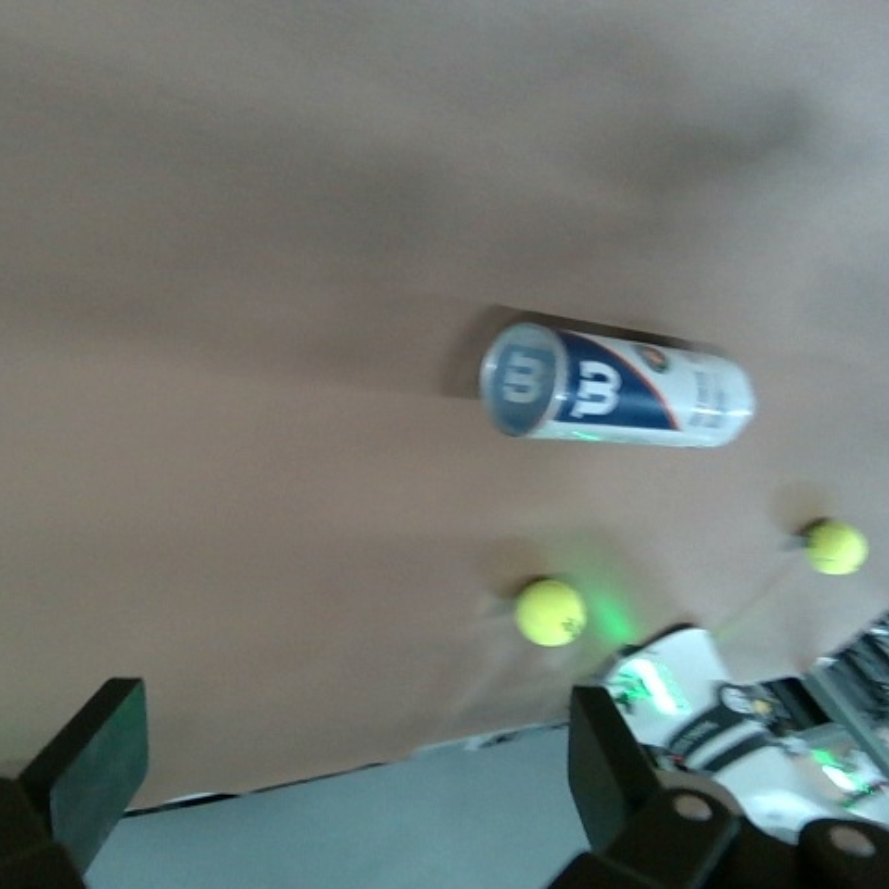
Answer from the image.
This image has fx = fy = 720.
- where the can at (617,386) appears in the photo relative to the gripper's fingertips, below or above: Above
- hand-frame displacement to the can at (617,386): Right 0.149 m, up 0.078 m and forward 0.312 m
